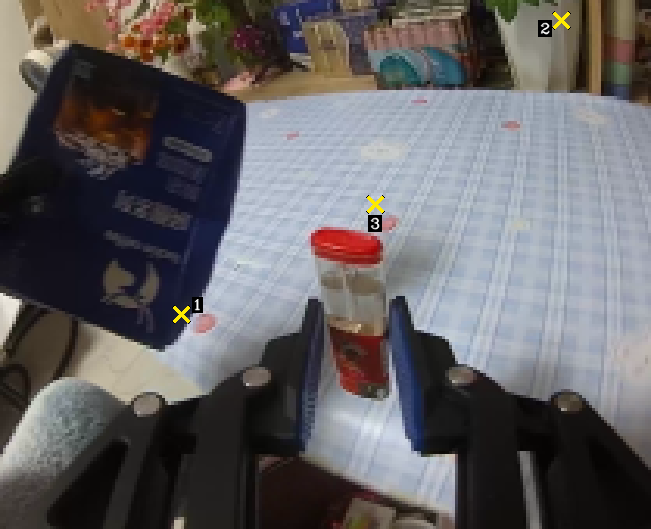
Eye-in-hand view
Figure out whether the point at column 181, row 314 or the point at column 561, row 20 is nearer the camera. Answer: point at column 181, row 314
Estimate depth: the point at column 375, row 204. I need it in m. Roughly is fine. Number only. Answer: 0.39
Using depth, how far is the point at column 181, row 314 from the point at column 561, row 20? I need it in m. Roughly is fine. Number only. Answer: 0.64
